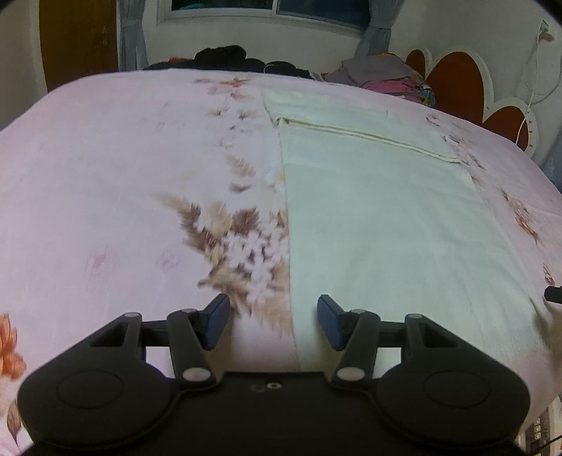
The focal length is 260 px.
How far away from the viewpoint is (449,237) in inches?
10.13

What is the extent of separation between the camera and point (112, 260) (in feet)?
0.578

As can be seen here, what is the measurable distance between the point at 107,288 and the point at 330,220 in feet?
0.667

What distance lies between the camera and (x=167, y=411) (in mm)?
45

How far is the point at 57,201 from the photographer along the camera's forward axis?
0.667 feet

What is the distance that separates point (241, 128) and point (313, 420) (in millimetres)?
355

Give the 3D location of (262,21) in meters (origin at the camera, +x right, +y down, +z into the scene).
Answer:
(-0.103, -1.555, 1.397)

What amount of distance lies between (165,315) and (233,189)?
14.1 cm

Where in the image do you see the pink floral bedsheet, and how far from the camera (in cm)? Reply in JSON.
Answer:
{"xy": [105, 175], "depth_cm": 23.9}

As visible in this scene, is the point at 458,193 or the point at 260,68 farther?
the point at 260,68

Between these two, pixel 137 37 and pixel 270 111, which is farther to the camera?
pixel 137 37

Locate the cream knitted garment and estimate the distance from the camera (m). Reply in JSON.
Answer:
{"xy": [379, 224], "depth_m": 0.251}

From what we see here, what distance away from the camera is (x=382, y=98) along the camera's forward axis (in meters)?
0.586

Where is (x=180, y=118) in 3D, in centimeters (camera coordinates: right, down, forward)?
(-14.6, -17.8, 34.4)

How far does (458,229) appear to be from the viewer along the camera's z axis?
0.273 m

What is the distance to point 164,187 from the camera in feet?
0.783

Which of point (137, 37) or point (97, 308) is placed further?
point (137, 37)

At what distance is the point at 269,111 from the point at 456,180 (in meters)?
0.340

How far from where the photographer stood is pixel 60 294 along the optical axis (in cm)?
14.5
